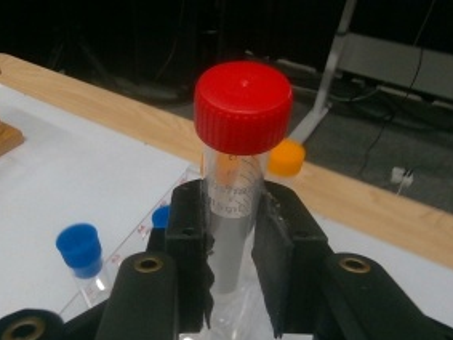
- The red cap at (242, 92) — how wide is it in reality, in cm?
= 1.6
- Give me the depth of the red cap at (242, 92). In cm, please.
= 5.9
